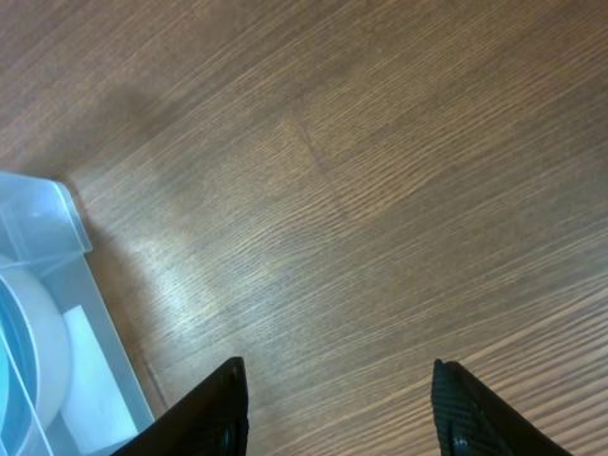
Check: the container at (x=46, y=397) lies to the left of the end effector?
yep
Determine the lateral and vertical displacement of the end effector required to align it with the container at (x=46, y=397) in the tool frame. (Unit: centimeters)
22.9 to the left, then 17.2 down
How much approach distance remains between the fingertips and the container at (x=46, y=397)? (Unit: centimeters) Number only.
15.1
